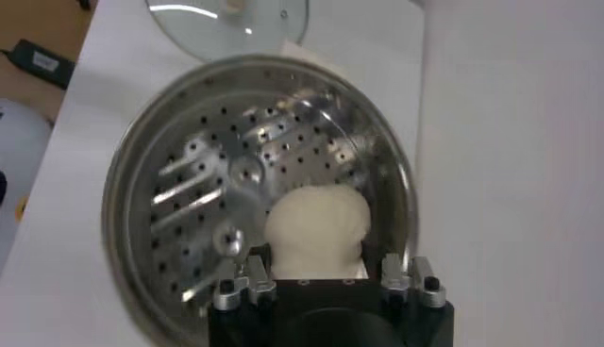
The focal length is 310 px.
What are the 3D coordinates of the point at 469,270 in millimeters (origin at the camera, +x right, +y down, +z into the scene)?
(254, 140, 476)

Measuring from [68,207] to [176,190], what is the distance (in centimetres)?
20.5

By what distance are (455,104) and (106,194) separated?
57.9 cm

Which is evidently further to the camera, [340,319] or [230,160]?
[230,160]

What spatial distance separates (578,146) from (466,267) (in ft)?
0.726

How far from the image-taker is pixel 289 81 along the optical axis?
0.328m

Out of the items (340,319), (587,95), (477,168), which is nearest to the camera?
(340,319)

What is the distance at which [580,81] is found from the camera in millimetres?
401

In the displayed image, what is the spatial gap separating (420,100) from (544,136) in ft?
0.894

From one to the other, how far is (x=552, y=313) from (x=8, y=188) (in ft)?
3.704

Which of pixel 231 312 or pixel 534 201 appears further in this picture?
pixel 534 201

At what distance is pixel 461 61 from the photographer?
0.593m

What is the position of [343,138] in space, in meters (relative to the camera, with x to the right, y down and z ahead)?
(0.047, -0.050, 0.378)

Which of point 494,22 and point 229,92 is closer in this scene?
point 229,92

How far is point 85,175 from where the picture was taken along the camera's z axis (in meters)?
0.424

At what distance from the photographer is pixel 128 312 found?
9.13 inches

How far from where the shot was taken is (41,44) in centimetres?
108.5

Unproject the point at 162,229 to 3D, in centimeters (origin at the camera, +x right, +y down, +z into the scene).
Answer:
(-14.2, 5.0, 31.0)

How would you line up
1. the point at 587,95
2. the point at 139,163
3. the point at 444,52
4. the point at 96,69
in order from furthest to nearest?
the point at 444,52 > the point at 96,69 > the point at 587,95 > the point at 139,163

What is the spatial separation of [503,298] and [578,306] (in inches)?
3.29

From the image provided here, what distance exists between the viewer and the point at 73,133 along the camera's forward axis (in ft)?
1.402

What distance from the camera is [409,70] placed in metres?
0.659

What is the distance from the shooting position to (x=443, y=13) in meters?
0.670
